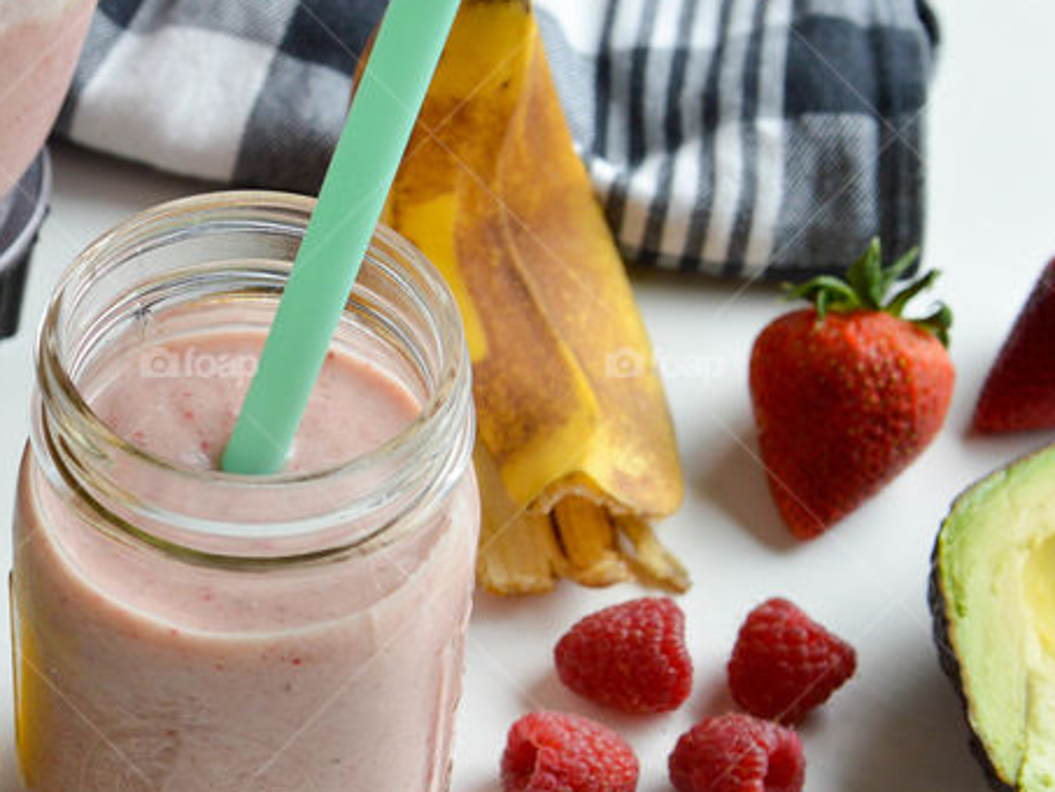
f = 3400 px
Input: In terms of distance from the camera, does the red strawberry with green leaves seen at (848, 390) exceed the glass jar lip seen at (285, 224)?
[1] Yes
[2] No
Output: 1
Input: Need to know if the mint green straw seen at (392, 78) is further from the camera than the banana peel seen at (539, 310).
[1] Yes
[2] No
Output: 2
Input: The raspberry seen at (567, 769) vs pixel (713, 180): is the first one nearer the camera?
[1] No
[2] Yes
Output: 2
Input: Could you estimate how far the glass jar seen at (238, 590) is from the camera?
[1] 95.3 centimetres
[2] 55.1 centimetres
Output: 2
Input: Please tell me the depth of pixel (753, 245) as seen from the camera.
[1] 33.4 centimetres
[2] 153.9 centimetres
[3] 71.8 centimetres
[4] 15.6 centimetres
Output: 3
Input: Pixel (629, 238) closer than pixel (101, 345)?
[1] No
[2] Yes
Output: 1
